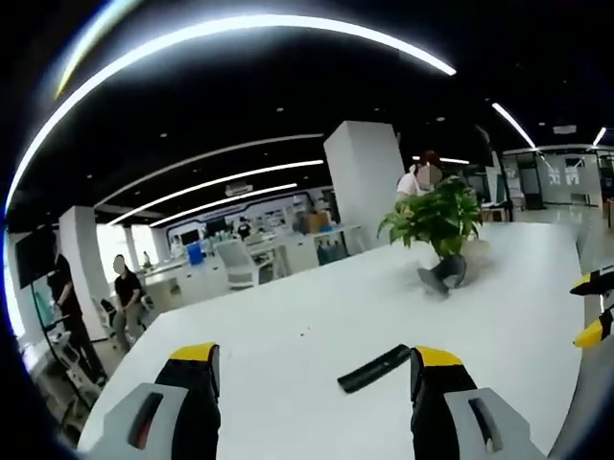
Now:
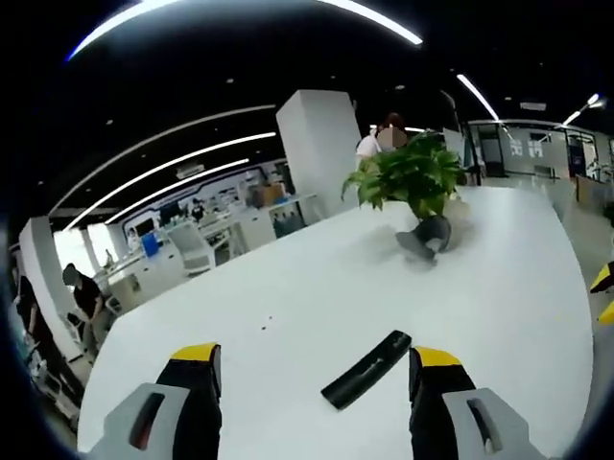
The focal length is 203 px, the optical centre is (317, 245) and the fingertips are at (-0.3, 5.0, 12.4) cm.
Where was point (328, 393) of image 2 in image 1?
[343, 381]
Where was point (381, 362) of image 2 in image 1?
[387, 365]
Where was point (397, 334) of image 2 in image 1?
[402, 348]
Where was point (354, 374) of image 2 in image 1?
[364, 370]
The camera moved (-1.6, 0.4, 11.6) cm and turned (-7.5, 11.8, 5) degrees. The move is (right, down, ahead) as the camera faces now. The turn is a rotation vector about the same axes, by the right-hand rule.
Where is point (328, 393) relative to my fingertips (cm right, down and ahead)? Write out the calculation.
Match in image 1: (343, 381)
Lens distortion: significant, but it mostly cancels in the depth
Corrected for the turn = (343, 381) rotated by (7.5, -11.8, -5) degrees = (310, 344)
Shift in y = 344 - 393 = -49 px
Pixels from centre = 344 - 245 = 99 px
Depth = (focal length * move down - pixels from centre * move ahead) / shift = (203 * 0.4 - 99 * 11.6) / (-49) = (81.2 - 1148.4) / (-49) = -1067.2 / (-49) = 21.8 cm
Right of the camera ≈ 1.5 cm
Down from the camera ≈ 19.7 cm
From the fingertips = (right, down, depth) - fingertips = (1.5, 19.7, 21.8) - (-0.3, 5.0, 12.4) = (1.8, 14.7, 9.4) cm
Is that point where the fingertips would close? no
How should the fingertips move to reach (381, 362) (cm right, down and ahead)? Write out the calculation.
Match in image 1: (387, 365)
Lens distortion: too large to triangulate
Depth ≈ 23.6 cm
Right of the camera ≈ 8.8 cm
Down from the camera ≈ 16.1 cm
From the fingertips = (right, down, depth) - fingertips = (8.8, 16.1, 23.6) - (-0.3, 5.0, 12.4) = (9.1, 11.1, 11.2) cm
Is that point where the fingertips would close? no
